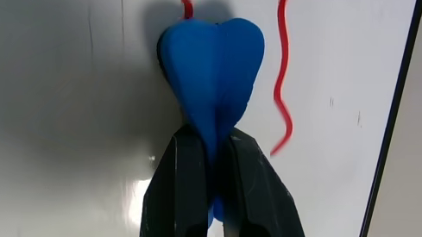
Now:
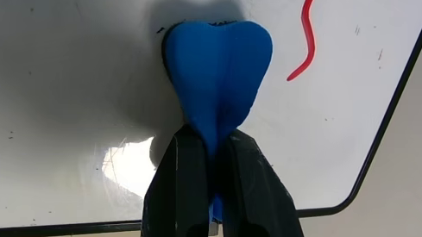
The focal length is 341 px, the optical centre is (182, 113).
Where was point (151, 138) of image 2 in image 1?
hidden
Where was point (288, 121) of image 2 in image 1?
hidden
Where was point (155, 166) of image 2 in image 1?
out of view
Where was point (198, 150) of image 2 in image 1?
on the gripper
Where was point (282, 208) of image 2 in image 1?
on the gripper
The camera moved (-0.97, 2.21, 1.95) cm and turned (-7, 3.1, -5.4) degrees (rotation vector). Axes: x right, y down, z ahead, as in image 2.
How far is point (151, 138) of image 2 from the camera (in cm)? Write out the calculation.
Same point in image 1: hidden, so can't triangulate
Depth ≈ 12.9 cm
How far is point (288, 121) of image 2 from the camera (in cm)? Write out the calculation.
Same point in image 1: hidden, so can't triangulate
Depth ≈ 14.6 cm
